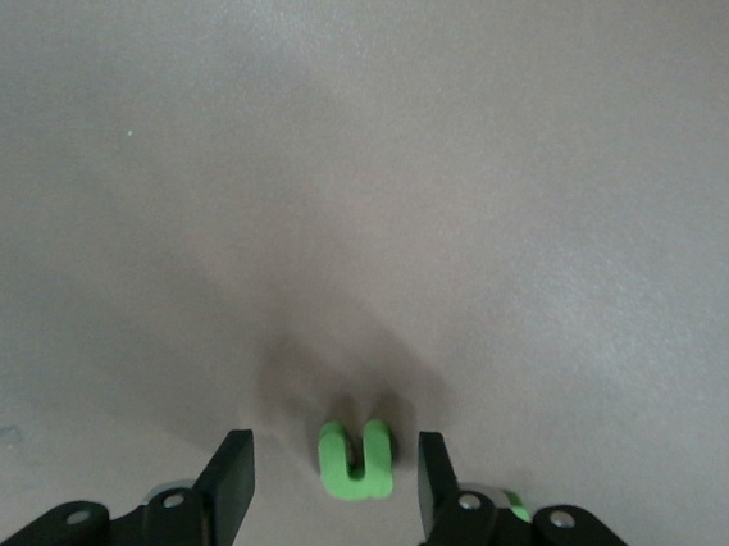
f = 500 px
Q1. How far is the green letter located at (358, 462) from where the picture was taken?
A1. 0.163 m

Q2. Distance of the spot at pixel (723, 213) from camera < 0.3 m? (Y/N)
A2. Y

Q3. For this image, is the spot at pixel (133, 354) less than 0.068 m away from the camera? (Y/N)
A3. N

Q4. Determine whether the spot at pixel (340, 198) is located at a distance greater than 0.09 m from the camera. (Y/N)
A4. Y

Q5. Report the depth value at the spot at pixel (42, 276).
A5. 0.155 m

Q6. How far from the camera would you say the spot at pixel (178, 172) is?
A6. 0.150 m

